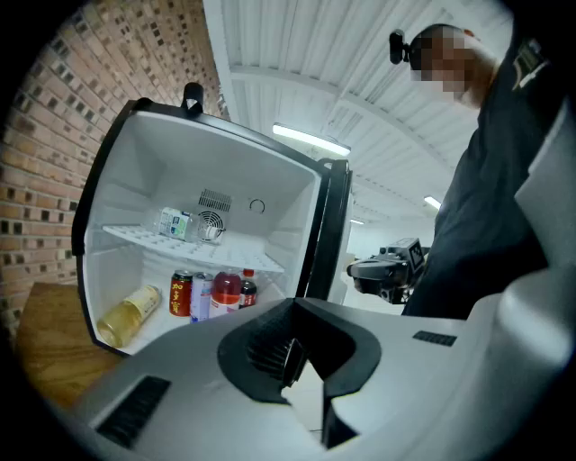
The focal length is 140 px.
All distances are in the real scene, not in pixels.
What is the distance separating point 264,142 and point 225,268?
352 mm

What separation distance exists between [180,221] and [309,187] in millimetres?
292

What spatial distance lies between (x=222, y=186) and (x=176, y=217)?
16.3cm

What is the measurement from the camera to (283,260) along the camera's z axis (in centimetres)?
28.8

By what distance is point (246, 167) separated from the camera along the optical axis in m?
0.278

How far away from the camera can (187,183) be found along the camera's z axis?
327 mm

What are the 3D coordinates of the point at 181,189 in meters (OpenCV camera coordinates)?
(-0.308, -0.113, 0.321)

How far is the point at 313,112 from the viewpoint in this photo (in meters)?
1.646

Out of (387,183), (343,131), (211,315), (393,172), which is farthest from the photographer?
(387,183)

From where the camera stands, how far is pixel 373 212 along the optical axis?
4.132 m

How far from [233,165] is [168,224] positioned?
0.660ft

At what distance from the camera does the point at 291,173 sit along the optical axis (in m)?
0.268

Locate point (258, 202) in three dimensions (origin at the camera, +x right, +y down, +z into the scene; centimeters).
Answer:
(-9.6, -8.5, 42.0)

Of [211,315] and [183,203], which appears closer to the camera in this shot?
[211,315]

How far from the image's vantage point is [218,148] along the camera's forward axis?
0.215 m

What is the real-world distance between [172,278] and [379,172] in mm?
3515

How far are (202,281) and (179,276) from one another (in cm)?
7.8

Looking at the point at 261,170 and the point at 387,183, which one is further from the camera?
the point at 387,183

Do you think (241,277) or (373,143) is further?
(373,143)

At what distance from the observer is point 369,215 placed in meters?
4.216

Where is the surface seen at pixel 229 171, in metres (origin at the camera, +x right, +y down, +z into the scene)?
(-0.146, -0.143, 0.307)

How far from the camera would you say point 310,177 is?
0.859 feet

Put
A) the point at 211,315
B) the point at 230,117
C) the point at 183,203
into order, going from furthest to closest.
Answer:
the point at 230,117 > the point at 183,203 > the point at 211,315
